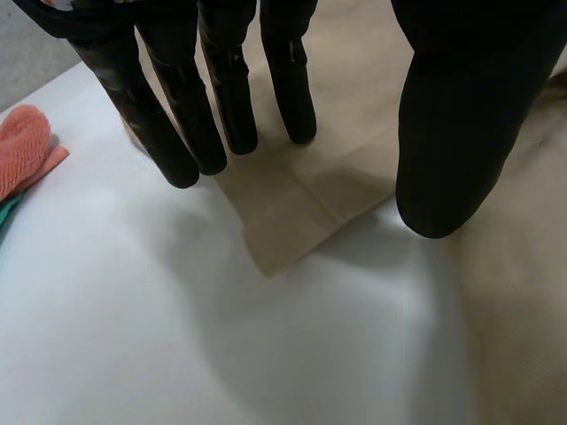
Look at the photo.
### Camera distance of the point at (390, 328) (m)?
0.115 meters.

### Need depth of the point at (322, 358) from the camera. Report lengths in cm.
11.5 centimeters.

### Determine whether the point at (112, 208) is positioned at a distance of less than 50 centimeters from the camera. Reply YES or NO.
YES.

